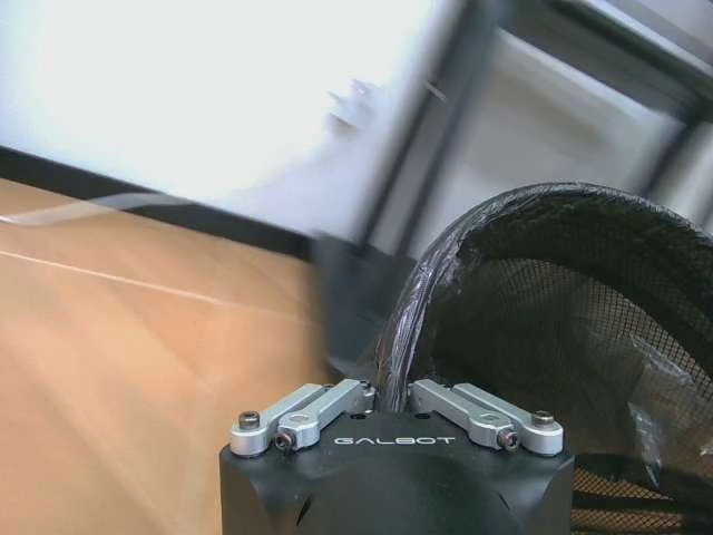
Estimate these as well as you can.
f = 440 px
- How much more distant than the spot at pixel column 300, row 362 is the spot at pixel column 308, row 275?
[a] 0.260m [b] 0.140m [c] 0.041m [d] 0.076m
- a
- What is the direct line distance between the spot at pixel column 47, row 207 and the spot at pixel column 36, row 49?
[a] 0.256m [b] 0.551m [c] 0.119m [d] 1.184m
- a
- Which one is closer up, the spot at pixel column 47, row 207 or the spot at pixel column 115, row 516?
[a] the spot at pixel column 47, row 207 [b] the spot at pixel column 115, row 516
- b
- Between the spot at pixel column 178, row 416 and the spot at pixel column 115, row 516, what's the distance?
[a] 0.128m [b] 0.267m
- a
